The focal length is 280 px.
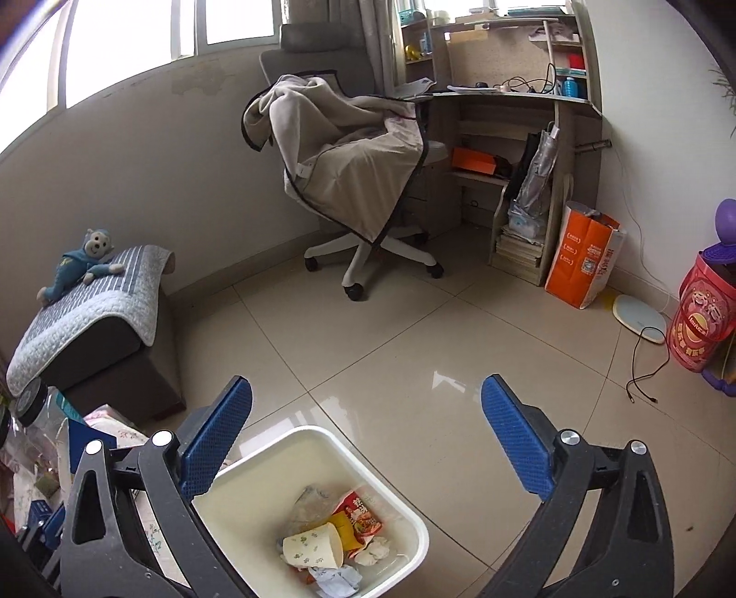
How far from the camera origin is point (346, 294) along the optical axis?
104.0 cm

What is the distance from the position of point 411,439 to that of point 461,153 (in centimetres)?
123.2

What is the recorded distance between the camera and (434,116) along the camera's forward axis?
1.053 metres

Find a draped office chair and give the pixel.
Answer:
(359, 184)

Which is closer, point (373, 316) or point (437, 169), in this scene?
point (373, 316)

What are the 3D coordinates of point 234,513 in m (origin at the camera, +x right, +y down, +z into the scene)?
(-0.180, 0.287, 0.271)

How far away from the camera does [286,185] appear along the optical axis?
689mm

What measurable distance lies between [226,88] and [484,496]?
1.537 meters

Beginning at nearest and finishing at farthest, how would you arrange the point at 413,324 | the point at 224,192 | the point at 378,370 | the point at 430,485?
the point at 430,485 < the point at 378,370 < the point at 413,324 < the point at 224,192

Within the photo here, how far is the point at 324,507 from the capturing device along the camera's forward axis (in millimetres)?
359

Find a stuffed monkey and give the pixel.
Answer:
[87, 258]

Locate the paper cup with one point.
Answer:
(313, 548)

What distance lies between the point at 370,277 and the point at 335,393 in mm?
548

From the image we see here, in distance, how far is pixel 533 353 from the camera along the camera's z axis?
0.708 m

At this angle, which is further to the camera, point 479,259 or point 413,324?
point 479,259

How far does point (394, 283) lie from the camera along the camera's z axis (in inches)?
42.08

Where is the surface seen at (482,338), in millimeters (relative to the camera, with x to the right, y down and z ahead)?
(335, 111, 785)

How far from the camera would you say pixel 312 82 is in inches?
29.09

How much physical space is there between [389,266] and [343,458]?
94.7 centimetres

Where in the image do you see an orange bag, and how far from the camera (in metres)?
(582, 255), 0.738 metres

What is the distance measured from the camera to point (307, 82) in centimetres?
74.2
